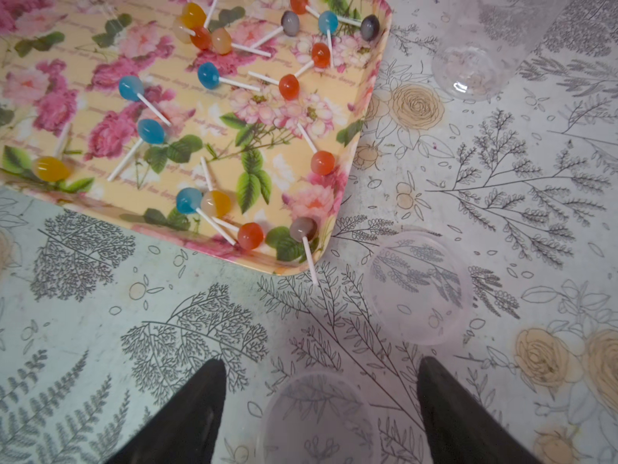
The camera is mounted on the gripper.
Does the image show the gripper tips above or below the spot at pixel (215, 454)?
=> Above
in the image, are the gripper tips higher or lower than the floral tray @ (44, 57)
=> Lower
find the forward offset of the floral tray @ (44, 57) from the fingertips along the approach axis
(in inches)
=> 6.4 inches
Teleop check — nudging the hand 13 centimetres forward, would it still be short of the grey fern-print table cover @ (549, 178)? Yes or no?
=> No
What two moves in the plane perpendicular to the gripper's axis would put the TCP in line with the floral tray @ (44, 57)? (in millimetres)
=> 209 millimetres to the left / 108 millimetres up
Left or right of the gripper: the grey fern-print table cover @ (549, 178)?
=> Right
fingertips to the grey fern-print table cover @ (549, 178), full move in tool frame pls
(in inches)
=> 5.9 inches to the right / 1.5 inches up / 4.1 inches forward
